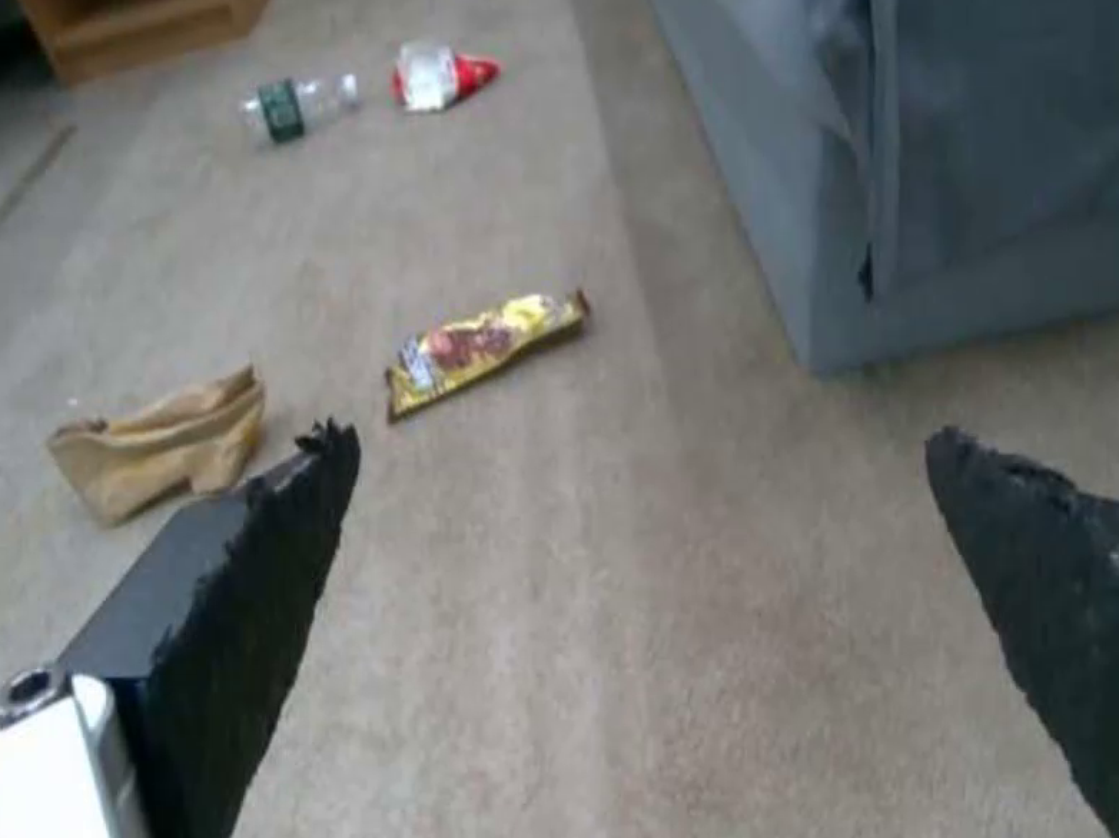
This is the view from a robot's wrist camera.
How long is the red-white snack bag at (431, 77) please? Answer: 0.158 m
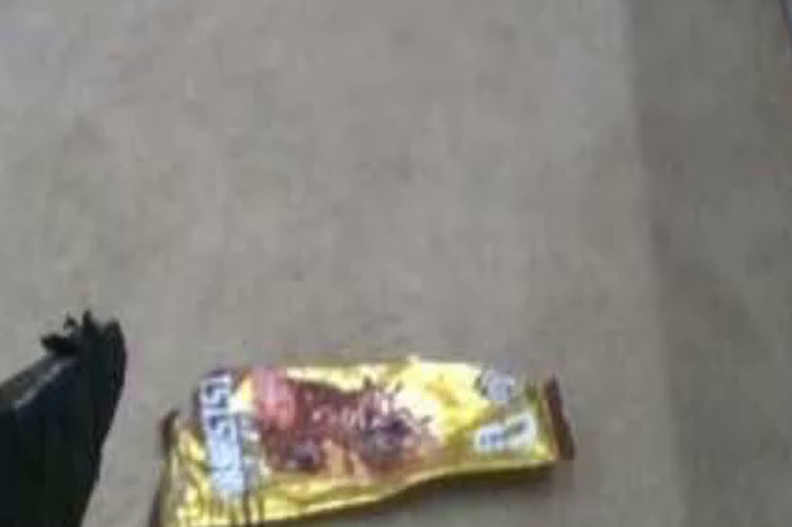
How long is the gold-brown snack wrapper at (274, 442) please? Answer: 0.196 m
